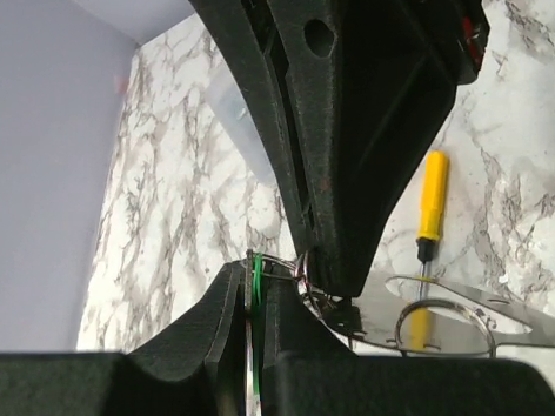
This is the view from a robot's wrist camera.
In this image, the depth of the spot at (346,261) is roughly 14.5 cm.
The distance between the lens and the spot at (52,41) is 78.9 cm.
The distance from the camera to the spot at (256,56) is 13.1 cm.
